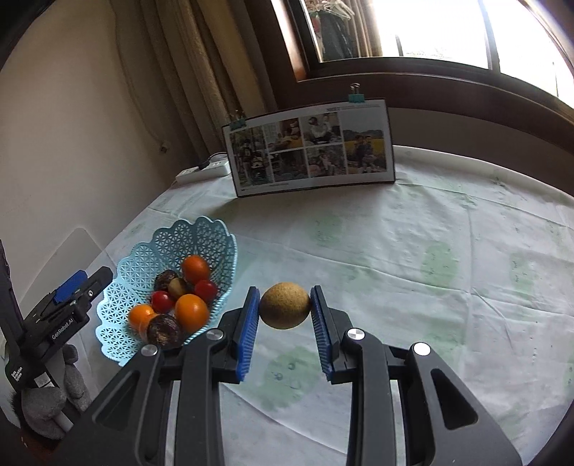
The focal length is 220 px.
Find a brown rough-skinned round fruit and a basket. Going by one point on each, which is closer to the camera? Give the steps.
Brown rough-skinned round fruit: pixel (286, 304), depth ≈ 11.0 cm
Basket: pixel (208, 238), depth ≈ 28.2 cm
Compare the depths: 11.0 < 28.2
Closer: brown rough-skinned round fruit
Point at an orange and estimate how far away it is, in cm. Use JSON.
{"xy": [194, 266], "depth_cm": 24.3}
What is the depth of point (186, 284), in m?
0.251
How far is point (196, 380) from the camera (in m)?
0.051
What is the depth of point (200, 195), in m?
0.473
